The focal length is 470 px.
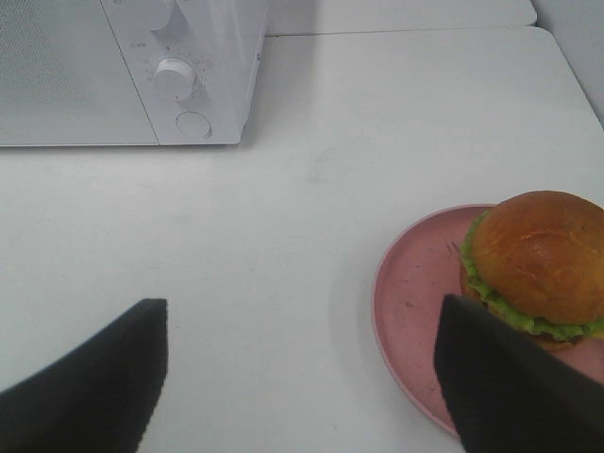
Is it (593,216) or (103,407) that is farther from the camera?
(593,216)

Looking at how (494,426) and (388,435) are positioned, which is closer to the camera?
(494,426)

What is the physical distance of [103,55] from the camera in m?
0.45

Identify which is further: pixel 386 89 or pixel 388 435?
pixel 386 89

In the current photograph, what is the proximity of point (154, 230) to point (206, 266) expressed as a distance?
75mm

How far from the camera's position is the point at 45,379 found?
3.14 inches

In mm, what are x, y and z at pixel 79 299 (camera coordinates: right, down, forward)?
(-202, 83, 431)

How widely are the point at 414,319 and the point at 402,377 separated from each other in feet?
0.17

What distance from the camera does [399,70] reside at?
0.62m

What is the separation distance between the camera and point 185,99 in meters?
0.48

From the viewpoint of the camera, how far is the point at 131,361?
0.314ft

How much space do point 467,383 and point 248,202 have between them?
40.2cm

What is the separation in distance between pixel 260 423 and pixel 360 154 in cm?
29.7

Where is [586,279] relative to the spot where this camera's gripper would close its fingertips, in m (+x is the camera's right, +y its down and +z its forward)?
(0.182, 0.015, 0.184)

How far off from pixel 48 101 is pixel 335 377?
0.40 metres

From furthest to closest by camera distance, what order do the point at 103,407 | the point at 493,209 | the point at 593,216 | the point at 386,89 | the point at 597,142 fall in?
the point at 386,89 → the point at 597,142 → the point at 493,209 → the point at 593,216 → the point at 103,407

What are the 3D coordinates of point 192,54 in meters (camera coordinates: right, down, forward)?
(-0.101, -0.142, 0.438)

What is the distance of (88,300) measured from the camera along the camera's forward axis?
430 mm

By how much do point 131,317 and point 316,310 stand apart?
31.4 centimetres

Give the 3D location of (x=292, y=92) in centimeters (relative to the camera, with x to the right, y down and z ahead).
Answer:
(-1.3, -14.9, 60.7)

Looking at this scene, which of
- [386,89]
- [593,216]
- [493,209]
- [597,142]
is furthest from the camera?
[386,89]

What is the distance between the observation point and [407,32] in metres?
0.68

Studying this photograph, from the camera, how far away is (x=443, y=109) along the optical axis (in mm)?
567

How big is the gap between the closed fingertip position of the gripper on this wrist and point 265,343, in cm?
28.3

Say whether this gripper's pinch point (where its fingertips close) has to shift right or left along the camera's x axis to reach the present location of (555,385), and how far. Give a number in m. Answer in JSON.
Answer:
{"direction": "right", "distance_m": 0.041}

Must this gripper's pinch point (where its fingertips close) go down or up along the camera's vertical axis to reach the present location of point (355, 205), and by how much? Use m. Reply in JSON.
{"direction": "up", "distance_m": 0.034}

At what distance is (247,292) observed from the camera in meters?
0.42
